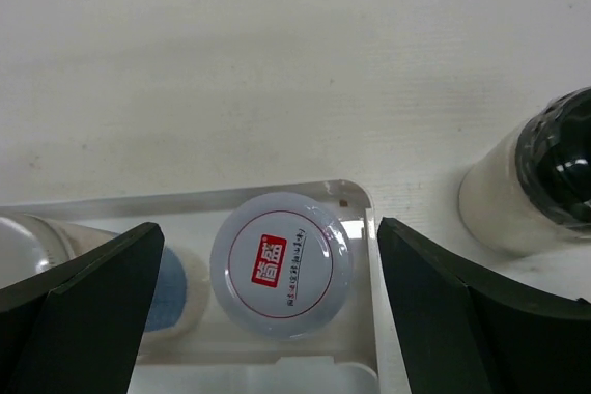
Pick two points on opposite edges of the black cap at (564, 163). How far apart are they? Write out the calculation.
Physical size ≈ 5.0 cm
Opposite edges: (564, 97), (564, 224)
Apparent size = 224 - 97 = 127 px
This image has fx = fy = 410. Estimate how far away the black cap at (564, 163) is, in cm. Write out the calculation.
Distance from the camera = focal length * physical size / apparent size = 410 * 5.0 / 127 = 16.1 cm
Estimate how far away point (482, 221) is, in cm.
22.8
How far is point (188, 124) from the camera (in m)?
0.30
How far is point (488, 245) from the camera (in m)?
0.24
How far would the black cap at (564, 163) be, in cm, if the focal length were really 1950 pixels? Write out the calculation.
Distance from the camera = focal length * physical size / apparent size = 1950 * 5.0 / 127 = 76.8 cm
